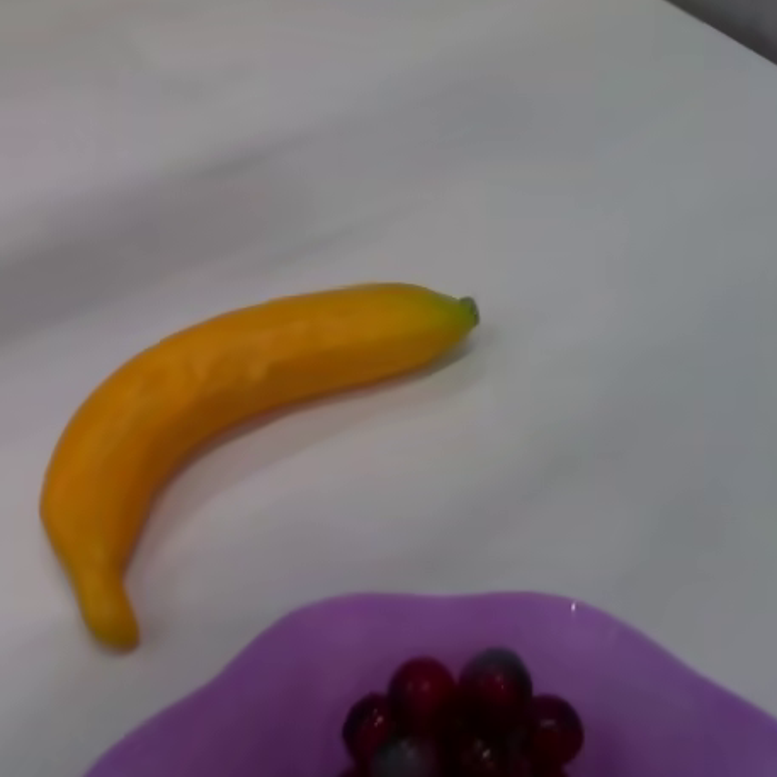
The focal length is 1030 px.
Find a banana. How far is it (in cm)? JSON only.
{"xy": [233, 414], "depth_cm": 38.0}
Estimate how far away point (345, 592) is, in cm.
35.0
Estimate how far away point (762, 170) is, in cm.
51.7
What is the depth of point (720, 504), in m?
0.378
